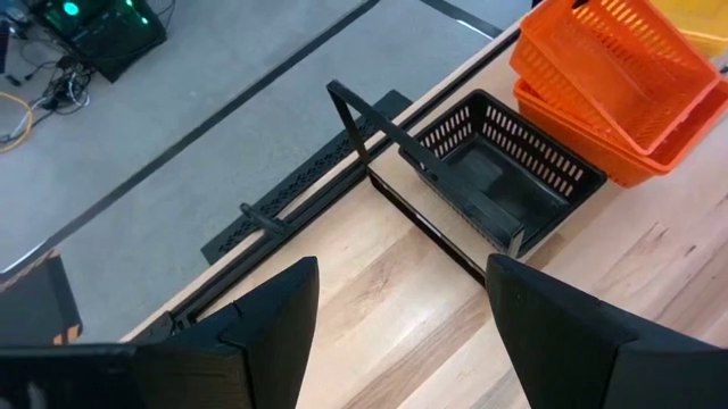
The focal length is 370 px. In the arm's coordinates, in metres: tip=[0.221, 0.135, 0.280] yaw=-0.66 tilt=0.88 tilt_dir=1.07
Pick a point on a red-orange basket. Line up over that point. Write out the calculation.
Red-orange basket: at (605, 58)
Going straight down, the gripper lands at: (434, 373)
Error right in the image ~ 0.200 m
Error up in the image ~ 0.278 m
Image right, in the arm's axes = (cos(yaw), sin(yaw)) = (cos(-0.66), sin(-0.66)) = (0.790, -0.613)
Image up, in the arm's axes = (-sin(yaw), cos(yaw)) = (0.613, 0.790)
Move = error right * image right + error up * image up = 0.200 * (0.790, -0.613) + 0.278 * (0.613, 0.790) = (0.328, 0.097) m
New position = tip + move = (0.221, 0.135) + (0.328, 0.097) = (0.549, 0.232) m
Length of the move = sqrt(0.328**2 + 0.097**2) = 0.342 m
Already lined up (within 0.02 m)? 0.342 >= 0.02, so no
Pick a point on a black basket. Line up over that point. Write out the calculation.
Black basket: at (524, 181)
Going straight down, the gripper lands at: (434, 373)
Error right in the image ~ 0.114 m
Error up in the image ~ 0.183 m
Image right, in the arm's axes = (cos(yaw), sin(yaw)) = (cos(-0.66), sin(-0.66)) = (0.790, -0.613)
Image up, in the arm's axes = (-sin(yaw), cos(yaw)) = (0.613, 0.790)
Move = error right * image right + error up * image up = 0.114 * (0.790, -0.613) + 0.183 * (0.613, 0.790) = (0.202, 0.075) m
New position = tip + move = (0.221, 0.135) + (0.202, 0.075) = (0.423, 0.210) m
Length of the move = sqrt(0.202**2 + 0.075**2) = 0.215 m
Already lined up (within 0.02 m)? 0.215 >= 0.02, so no
